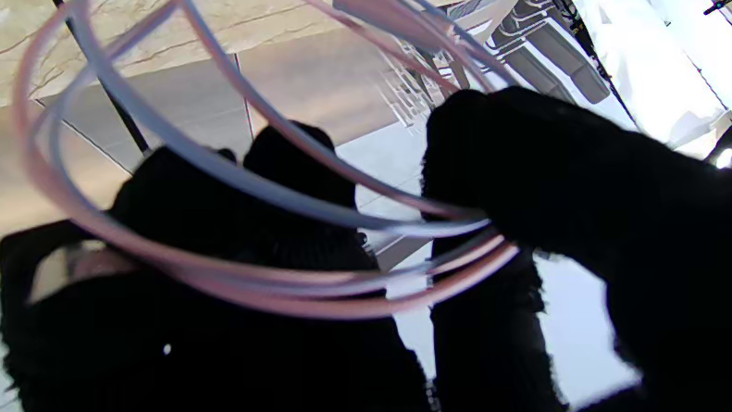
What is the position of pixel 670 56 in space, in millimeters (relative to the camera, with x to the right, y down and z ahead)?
(2720, -1333, 4412)

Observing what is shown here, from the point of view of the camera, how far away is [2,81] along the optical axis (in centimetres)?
38.2

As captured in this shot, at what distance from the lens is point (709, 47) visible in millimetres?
4393

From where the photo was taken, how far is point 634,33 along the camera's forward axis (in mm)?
4257

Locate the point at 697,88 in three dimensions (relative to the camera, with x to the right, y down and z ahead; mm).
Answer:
(2964, -1055, 4445)

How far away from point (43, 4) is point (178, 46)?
0.149m

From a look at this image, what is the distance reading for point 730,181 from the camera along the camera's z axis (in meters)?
0.060

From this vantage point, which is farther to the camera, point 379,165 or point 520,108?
point 379,165

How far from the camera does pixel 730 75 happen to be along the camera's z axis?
14.313ft

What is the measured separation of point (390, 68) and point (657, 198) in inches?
31.19

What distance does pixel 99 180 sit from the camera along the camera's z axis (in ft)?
1.610

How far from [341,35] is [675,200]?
693 millimetres

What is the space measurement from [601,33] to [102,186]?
4323mm

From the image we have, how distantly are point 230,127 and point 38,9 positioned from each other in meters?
0.266

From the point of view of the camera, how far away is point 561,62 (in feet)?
3.734

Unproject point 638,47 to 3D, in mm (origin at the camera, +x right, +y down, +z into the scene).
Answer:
(2334, -1354, 4216)

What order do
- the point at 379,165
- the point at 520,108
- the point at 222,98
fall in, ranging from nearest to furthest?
1. the point at 520,108
2. the point at 222,98
3. the point at 379,165

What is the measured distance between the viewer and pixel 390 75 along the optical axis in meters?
0.814

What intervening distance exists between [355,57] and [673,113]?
424.9cm

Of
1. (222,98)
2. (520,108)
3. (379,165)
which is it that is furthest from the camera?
(379,165)

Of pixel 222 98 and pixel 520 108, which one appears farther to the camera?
pixel 222 98

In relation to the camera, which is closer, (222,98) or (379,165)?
(222,98)

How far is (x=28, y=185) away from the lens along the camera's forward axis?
454mm
